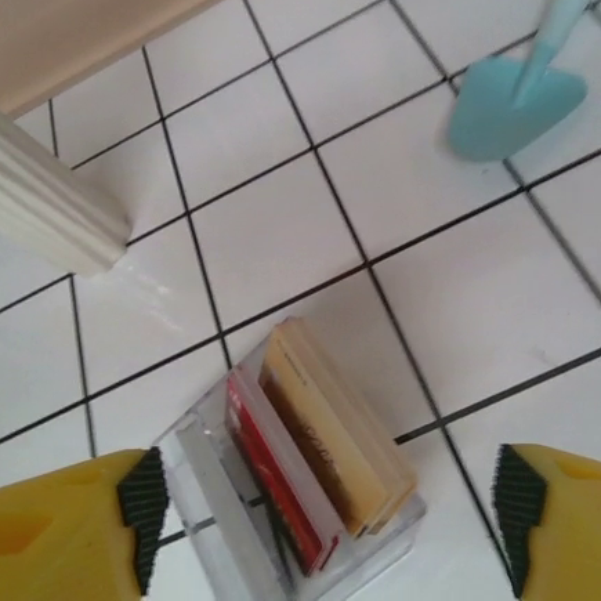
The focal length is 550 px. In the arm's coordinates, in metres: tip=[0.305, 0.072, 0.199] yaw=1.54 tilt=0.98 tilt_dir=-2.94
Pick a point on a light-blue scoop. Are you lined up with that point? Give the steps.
Light-blue scoop: pixel (513, 100)
Spot straight below the gripper: (462, 525)
Gap right in the picture ≈ 0.063 m
Gap up in the picture ≈ 0.233 m
Picture right, in the arm's axes = (cos(yaw), sin(yaw)) = (cos(1.54), sin(1.54)) = (0.031, 1.000)
Picture up, in the arm's axes = (-sin(yaw), cos(yaw)) = (-1.000, 0.031)
Move = gap right · picture right + gap up · picture up = 0.063 · (0.031, 1.000) + 0.233 · (-1.000, 0.031) = (-0.231, 0.070) m
Goal = tip + move = (0.305, 0.072) + (-0.231, 0.070) = (0.074, 0.142) m
Length of the move = √((-0.231)² + 0.070²) = 0.241 m
Lined up (within 0.02 m)? 0.241 ≥ 0.02, so no
